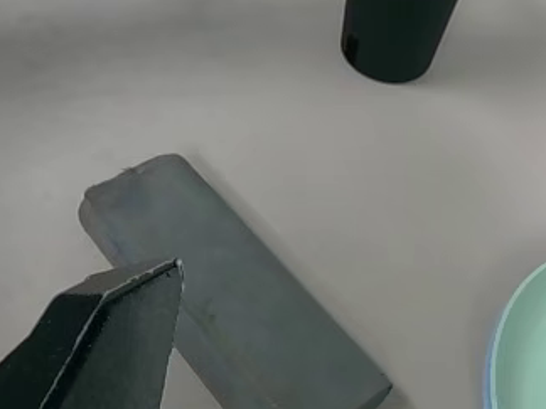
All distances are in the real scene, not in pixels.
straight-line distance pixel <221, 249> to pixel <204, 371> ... 2.1 in
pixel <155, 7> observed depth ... 17.0 in
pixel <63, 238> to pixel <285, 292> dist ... 4.3 in
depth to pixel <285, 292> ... 11.2 in
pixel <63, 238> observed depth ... 12.5 in
